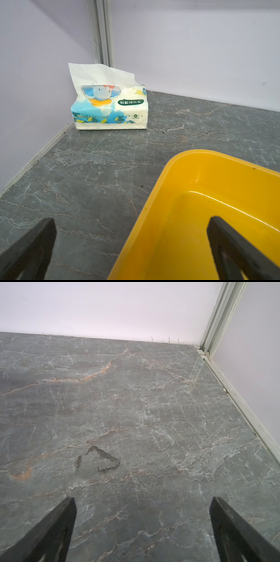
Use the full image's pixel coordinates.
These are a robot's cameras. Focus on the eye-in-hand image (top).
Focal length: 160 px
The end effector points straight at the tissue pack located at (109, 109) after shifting 1 inch left and 0 inches up.
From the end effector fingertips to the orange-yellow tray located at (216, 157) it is 5 inches.
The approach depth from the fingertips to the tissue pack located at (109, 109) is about 8 inches.
